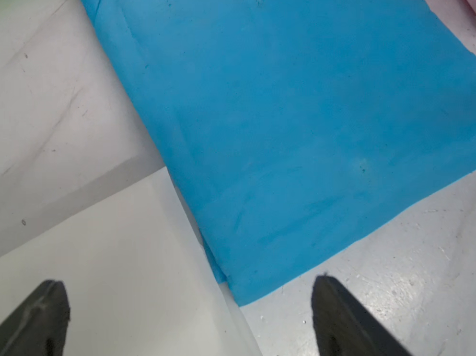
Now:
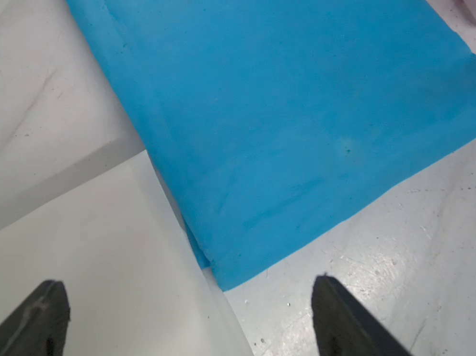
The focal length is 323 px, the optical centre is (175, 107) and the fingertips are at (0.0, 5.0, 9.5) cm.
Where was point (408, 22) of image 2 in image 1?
[423, 43]
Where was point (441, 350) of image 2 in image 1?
out of view
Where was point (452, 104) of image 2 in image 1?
[468, 125]
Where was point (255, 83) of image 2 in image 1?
[271, 103]
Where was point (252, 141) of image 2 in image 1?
[268, 160]
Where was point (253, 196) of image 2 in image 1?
[269, 213]
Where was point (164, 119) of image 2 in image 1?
[183, 137]
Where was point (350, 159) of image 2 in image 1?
[365, 178]
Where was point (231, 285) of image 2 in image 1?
[247, 300]
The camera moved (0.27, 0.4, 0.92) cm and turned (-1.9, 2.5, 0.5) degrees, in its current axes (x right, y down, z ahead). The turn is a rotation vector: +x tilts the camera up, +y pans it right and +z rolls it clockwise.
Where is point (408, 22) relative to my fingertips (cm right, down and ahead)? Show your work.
Same point in image 1: (423, 43)
Lens distortion: small, but non-square pixels can throw off triangulation
Estimated depth ≈ 22.0 cm
Right of the camera ≈ 15.9 cm
Down from the camera ≈ -5.4 cm
From the fingertips = (right, down, depth) - fingertips = (15.9, -5.4, 22.0) - (0.0, 5.0, 9.5) = (15.9, -10.4, 12.5) cm
Between the fingers? no
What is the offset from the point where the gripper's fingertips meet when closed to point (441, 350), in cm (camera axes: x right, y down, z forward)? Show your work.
Same point in image 1: out of view, so can't triangulate
Estimated depth ≈ 19.3 cm
Right of the camera ≈ 16.0 cm
Down from the camera ≈ 13.8 cm
From the fingertips = (right, down, depth) - fingertips = (16.0, 13.8, 19.3) - (0.0, 5.0, 9.5) = (16.0, 8.8, 9.8) cm
Between the fingers? no
